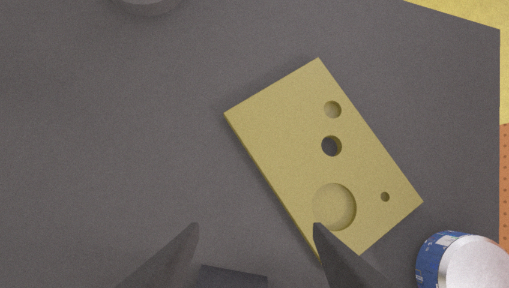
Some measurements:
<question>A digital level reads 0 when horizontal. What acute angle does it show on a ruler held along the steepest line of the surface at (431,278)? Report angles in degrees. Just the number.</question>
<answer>90</answer>
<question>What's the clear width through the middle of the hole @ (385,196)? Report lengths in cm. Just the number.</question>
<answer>1.0</answer>
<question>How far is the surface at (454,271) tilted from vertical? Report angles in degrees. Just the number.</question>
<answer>90</answer>
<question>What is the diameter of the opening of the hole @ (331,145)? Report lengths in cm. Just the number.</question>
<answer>2.3</answer>
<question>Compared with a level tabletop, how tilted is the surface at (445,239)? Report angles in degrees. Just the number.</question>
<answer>90</answer>
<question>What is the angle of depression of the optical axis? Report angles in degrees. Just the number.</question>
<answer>77</answer>
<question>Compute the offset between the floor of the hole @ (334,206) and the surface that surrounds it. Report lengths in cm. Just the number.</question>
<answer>0.6</answer>
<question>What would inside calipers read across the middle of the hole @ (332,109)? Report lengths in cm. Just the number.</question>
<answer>2.0</answer>
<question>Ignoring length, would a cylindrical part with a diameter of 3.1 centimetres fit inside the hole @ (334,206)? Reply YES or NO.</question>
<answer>YES</answer>
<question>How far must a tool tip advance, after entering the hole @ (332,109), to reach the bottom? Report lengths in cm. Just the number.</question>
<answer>0.7</answer>
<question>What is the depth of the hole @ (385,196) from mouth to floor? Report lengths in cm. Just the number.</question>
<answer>0.6</answer>
